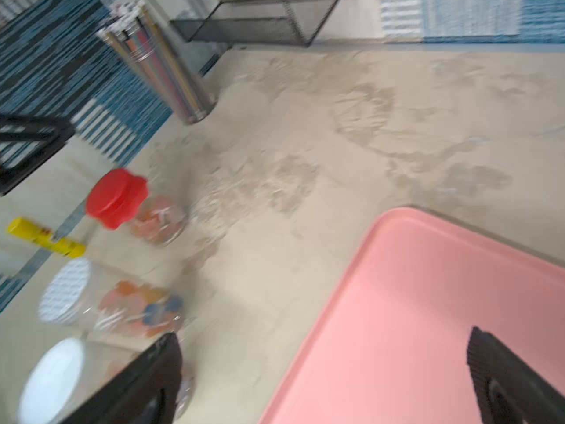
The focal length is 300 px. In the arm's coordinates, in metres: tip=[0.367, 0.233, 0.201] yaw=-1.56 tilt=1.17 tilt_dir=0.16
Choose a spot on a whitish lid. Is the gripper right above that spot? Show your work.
Whitish lid: pixel (57, 311)
Going straight down, the gripper lands at: (409, 406)
Error right in the image ≈ -0.274 m
Error up in the image ≈ 0.061 m
Image right, in the arm's axes = (cos(yaw), sin(yaw)) = (cos(-1.56), sin(-1.56)) = (0.011, -1.000)
Image up, in the arm's axes = (-sin(yaw), cos(yaw)) = (1.000, 0.011)
Move = error right · image right + error up · image up = -0.274 · (0.011, -1.000) + 0.061 · (1.000, 0.011) = (0.058, 0.275) m
New position = tip + move = (0.367, 0.233) + (0.058, 0.275) = (0.425, 0.508) m
Length of the move = √(0.058² + 0.275²) = 0.281 m
Lined up (within 0.02 m)? 0.281 ≥ 0.02, so no
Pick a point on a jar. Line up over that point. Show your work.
Jar: pixel (119, 203)
Going straight down, the gripper lands at: (409, 406)
Error right in the image ≈ -0.299 m
Error up in the image ≈ 0.187 m
Image right, in the arm's axes = (cos(yaw), sin(yaw)) = (cos(-1.56), sin(-1.56)) = (0.011, -1.000)
Image up, in the arm's axes = (-sin(yaw), cos(yaw)) = (1.000, 0.011)
Move = error right · image right + error up · image up = -0.299 · (0.011, -1.000) + 0.187 · (1.000, 0.011) = (0.184, 0.301) m
New position = tip + move = (0.367, 0.233) + (0.184, 0.301) = (0.551, 0.534) m
Length of the move = √(0.184² + 0.301²) = 0.353 m
Lined up before moving (within 0.02 m)? 0.353 ≥ 0.02, so no
